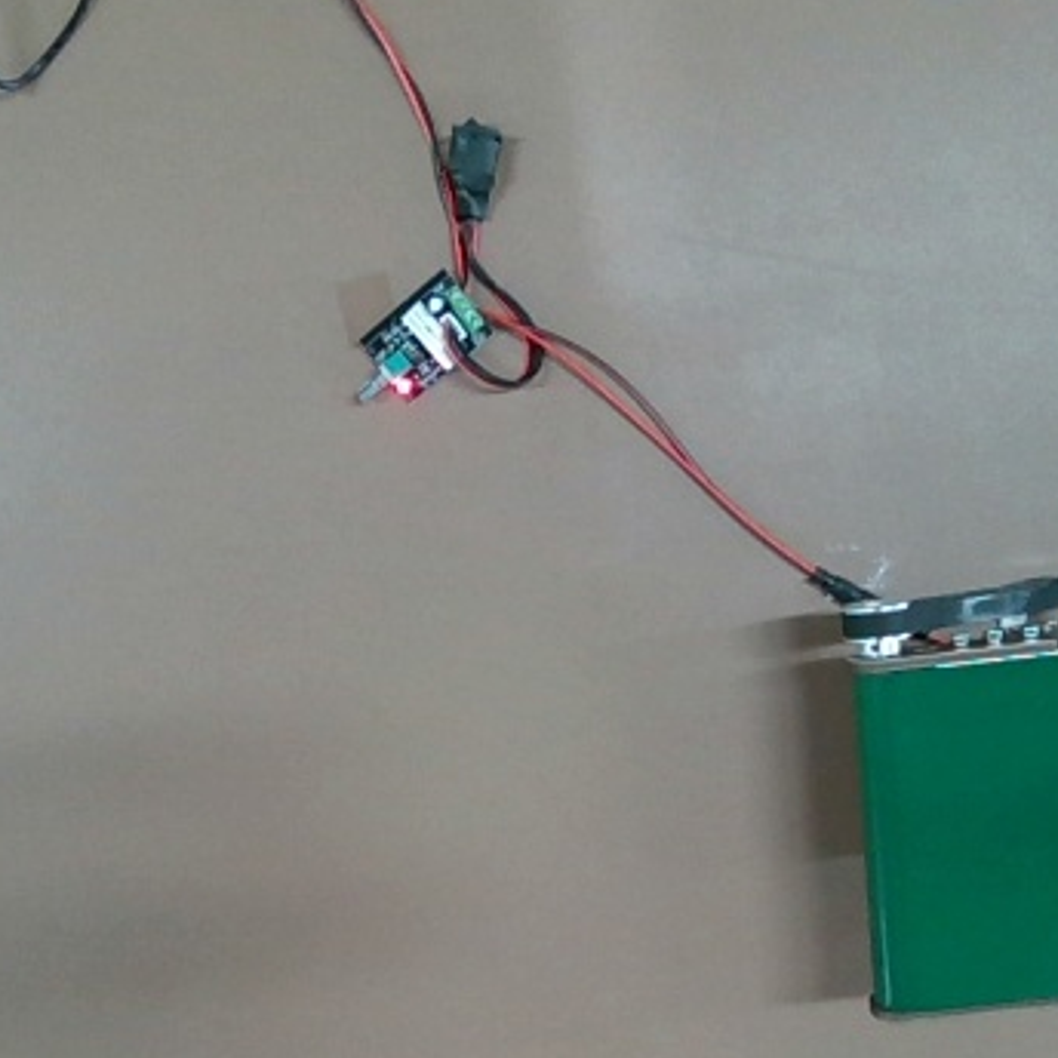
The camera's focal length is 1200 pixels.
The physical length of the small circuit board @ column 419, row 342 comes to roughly 2.5 inches.
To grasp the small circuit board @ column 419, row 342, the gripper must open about 1.3 inches.
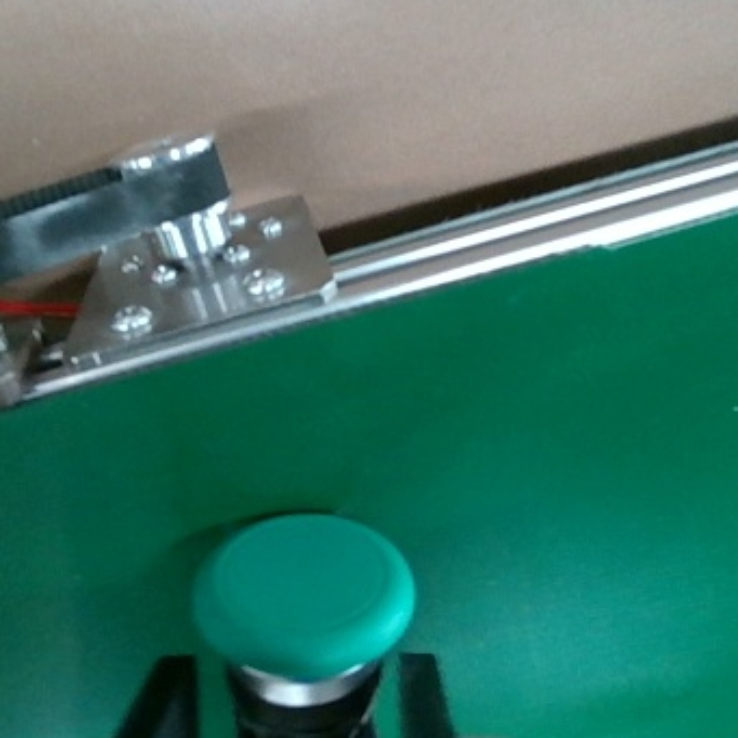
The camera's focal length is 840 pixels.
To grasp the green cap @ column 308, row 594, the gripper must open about 1.5 inches.
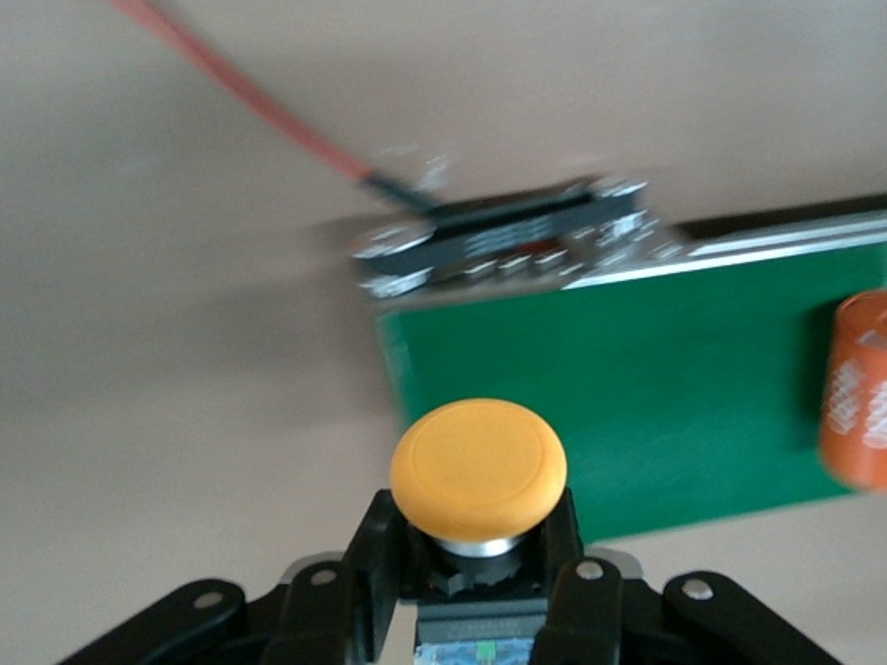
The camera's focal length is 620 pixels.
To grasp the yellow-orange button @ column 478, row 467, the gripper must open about 1.5 inches.
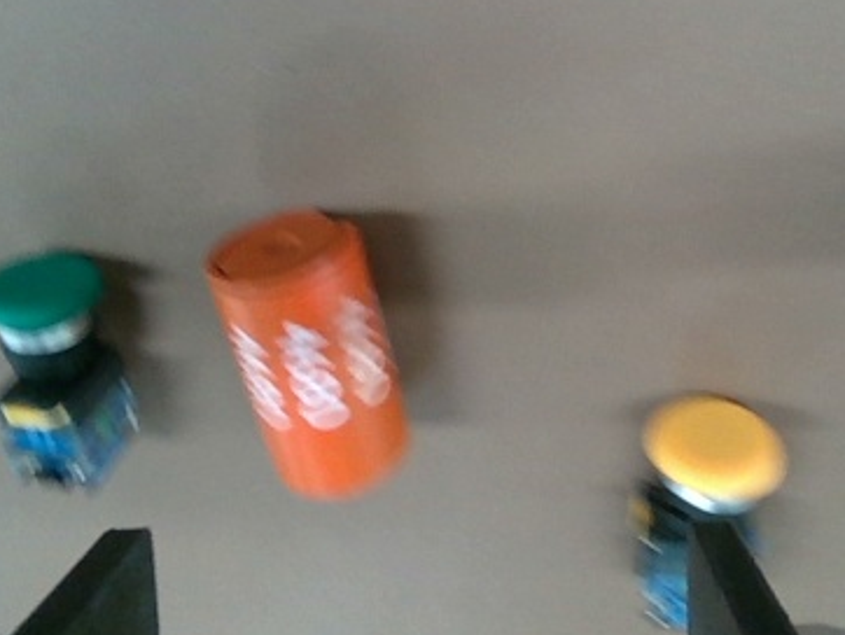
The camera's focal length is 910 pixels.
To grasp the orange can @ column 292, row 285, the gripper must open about 1.7 inches.
